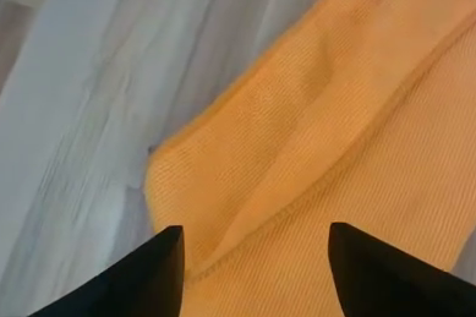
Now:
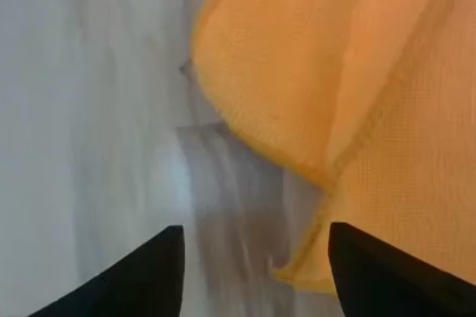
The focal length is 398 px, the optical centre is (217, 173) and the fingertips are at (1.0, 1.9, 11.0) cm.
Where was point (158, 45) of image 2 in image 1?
[140, 124]
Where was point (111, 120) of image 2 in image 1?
[85, 160]
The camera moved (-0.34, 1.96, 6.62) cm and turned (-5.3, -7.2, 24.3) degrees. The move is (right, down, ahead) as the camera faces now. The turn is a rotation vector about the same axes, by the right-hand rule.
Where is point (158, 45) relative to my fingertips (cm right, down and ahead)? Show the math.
In image 1: (140, 124)
Lens distortion: small
Without the rotation = (140, 124) rotated by (5.3, 7.2, -24.3) degrees = (168, 114)
Shift in y = 114 − 45 = 69 px
Pixels from centre = 114 − 173 = -59 px
Depth = (focal length × move down − pixels from centre × move ahead) / shift = (398 × 1.96 − (-59) × 6.62) / 69 = (780.08 − (-390.58)) / 69 = 1170.66 / 69 = 17.0 cm
Right of the camera = (x − centre x) × depth / focal length = (158 − 217) × 17.0 / 398 = -2.5 cm
Down from the camera = (y − centre y) × depth / focal length = (45 − 173) × 17.0 / 398 = -5.5 cm
Offset = (right, down, depth) − fingertips = (-2.5, -5.5, 17.0) − (1.0, 1.9, 11.0) = (-3.5, -7.4, 6.0) cm
Would closing now pinch that exact spot? no
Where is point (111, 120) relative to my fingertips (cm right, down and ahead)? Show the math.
In image 1: (85, 160)
Lens distortion: small
Without the rotation = (85, 160) rotated by (5.3, 7.2, -24.3) degrees = (136, 169)
Shift in y = 169 − 120 = 49 px
Pixels from centre = 169 − 173 = -4 px
Depth = (focal length × move down − pixels from centre × move ahead) / shift = (398 × 1.96 − (-4) × 6.62) / 49 = (780.08 − (-26.48)) / 49 = 806.56 / 49 = 16.5 cm
Right of the camera = (x − centre x) × depth / focal length = (111 − 217) × 16.5 / 398 = -4.4 cm
Down from the camera = (y − centre y) × depth / focal length = (120 − 173) × 16.5 / 398 = -2.2 cm
Offset = (right, down, depth) − fingertips = (-4.4, -2.2, 16.5) − (1.0, 1.9, 11.0) = (-5.4, -4.1, 5.5) cm
Would closing now pinch that exact spot? no
